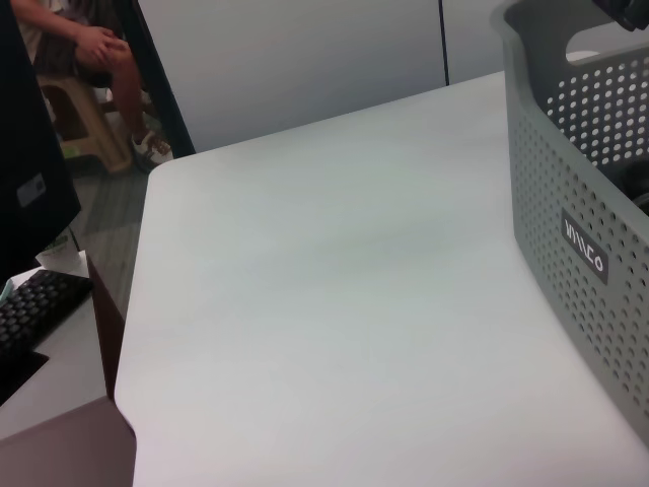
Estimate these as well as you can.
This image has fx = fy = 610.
range to the spot at (551,454): 0.380 m
viewer distance to the spot at (68,258): 1.020 m
measured depth of the spot at (309,129): 0.785 m
depth offset the spot at (100,182) relative to the spot at (495,108): 1.719 m
distance camera to the spot at (159,366): 0.510 m
3D dist the spot at (495,108) to the spot at (551,454): 0.454 m
depth to the spot at (415,262): 0.544 m
